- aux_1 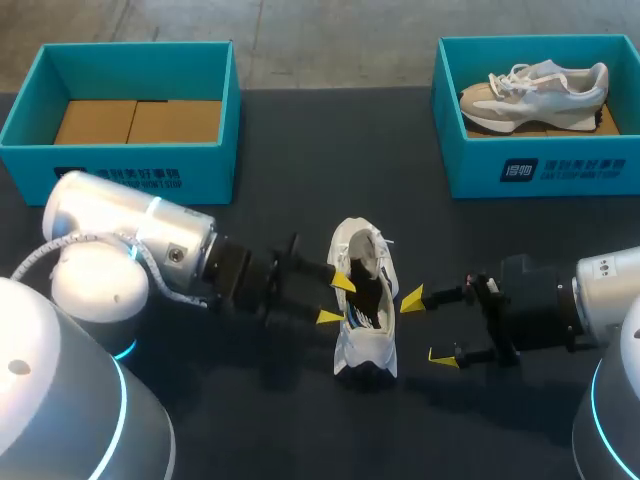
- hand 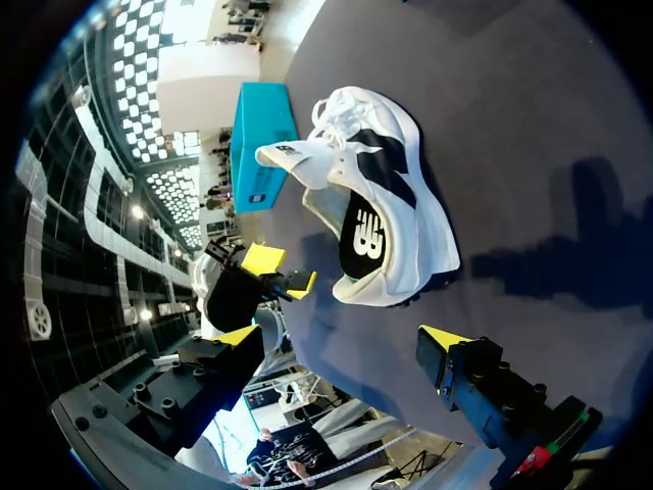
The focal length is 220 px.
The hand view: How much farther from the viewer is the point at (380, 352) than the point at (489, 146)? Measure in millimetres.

199 millimetres

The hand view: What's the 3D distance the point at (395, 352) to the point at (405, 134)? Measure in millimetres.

309 millimetres

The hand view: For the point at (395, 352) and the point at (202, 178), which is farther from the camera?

The point at (202, 178)

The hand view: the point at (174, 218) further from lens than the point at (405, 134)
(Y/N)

Y

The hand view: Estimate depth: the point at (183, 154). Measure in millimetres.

4789 millimetres

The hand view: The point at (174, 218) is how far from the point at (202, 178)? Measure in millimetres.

1717 millimetres

